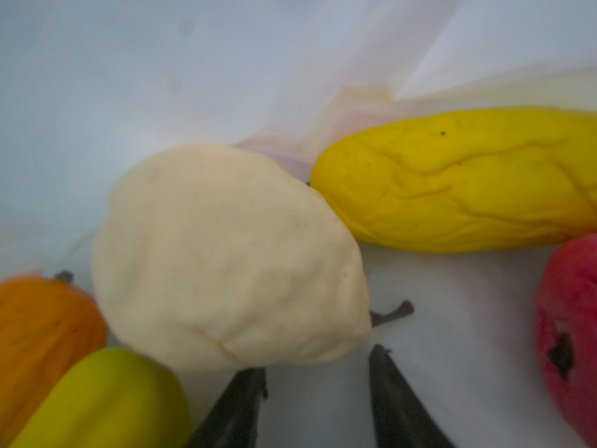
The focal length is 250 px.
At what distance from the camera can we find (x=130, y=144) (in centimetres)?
20.3

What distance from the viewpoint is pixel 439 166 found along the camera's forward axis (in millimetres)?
72

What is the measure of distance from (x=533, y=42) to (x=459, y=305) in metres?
0.18

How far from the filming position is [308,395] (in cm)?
10.1

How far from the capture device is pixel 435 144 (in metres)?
0.07

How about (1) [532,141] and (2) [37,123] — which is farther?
(2) [37,123]

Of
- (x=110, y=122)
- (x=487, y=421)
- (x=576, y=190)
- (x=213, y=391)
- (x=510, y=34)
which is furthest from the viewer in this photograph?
(x=110, y=122)

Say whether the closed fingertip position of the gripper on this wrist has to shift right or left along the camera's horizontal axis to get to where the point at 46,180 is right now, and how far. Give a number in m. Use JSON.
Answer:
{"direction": "left", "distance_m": 0.197}

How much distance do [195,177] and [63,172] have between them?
19.3 centimetres

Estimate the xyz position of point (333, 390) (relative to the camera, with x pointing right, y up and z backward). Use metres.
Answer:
(0.014, -0.062, -0.100)

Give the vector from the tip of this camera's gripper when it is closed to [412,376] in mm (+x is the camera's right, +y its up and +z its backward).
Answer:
(38, -7, 0)

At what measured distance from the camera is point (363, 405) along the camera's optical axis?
95mm

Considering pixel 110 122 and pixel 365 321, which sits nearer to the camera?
pixel 365 321

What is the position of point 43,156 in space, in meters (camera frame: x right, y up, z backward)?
(-0.209, 0.052, -0.220)

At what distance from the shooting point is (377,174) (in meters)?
0.08

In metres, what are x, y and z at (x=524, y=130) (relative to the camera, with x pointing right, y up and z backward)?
(0.067, 0.026, -0.069)

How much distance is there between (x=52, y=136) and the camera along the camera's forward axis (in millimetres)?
231

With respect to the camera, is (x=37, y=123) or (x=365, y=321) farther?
(x=37, y=123)

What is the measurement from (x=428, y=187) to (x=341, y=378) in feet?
0.25

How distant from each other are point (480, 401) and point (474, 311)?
1.15 inches

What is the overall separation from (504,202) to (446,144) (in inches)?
0.90

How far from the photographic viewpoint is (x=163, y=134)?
7.86 inches

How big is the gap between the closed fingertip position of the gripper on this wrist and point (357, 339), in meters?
0.02

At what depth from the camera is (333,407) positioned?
97mm

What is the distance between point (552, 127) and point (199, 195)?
107mm

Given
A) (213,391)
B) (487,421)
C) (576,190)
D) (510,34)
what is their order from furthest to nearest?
1. (510,34)
2. (213,391)
3. (487,421)
4. (576,190)

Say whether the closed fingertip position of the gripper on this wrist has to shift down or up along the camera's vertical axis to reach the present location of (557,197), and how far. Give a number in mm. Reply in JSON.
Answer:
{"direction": "up", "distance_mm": 55}
